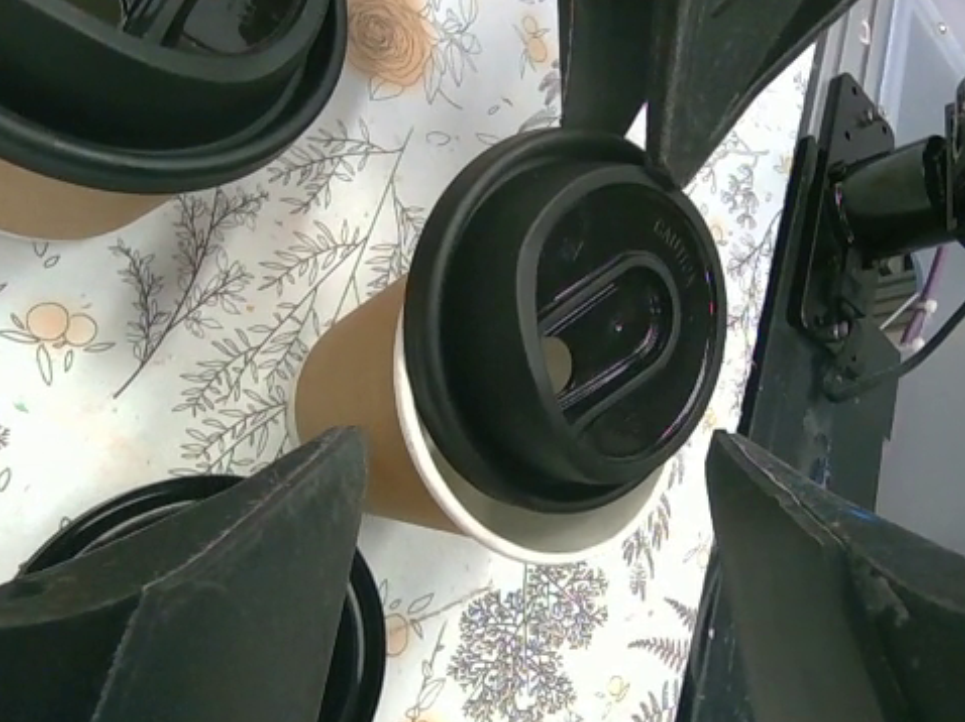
Distance from the claw tips to the black lid at column 354, row 678 is estimated at 95 mm.
